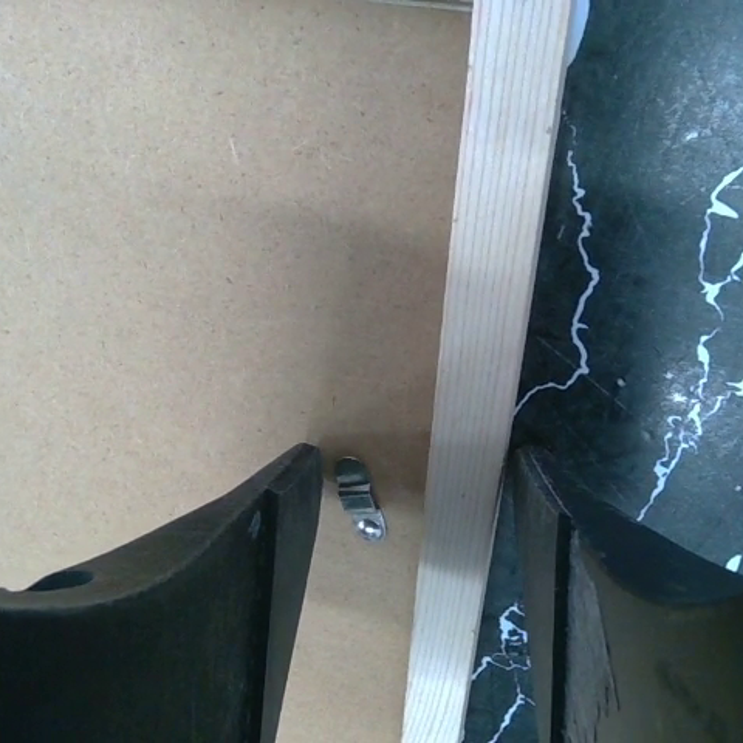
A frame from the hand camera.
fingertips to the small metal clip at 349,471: 0.015 m.
